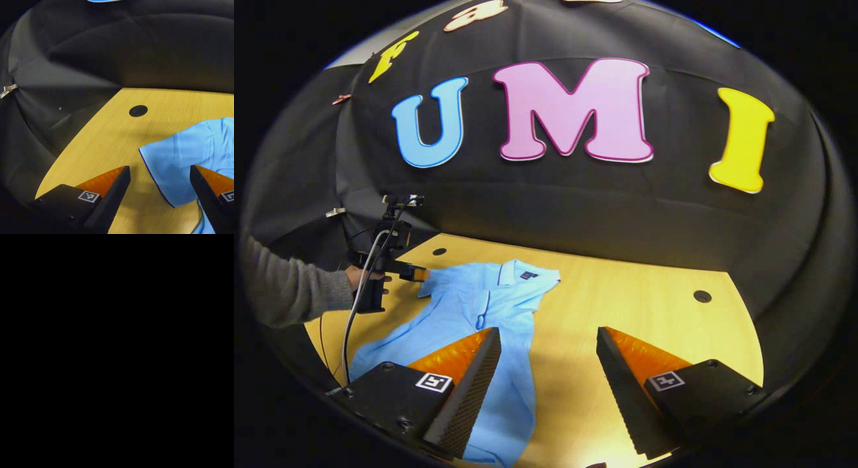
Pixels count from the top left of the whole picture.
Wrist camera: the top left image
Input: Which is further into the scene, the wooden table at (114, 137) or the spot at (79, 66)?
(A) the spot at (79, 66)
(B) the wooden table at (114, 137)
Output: A
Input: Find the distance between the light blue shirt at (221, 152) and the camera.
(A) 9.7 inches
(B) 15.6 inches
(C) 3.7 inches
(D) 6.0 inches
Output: D
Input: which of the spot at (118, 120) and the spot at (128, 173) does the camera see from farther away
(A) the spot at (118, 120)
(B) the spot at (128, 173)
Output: A
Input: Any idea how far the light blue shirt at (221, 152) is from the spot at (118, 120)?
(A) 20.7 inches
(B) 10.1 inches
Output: B
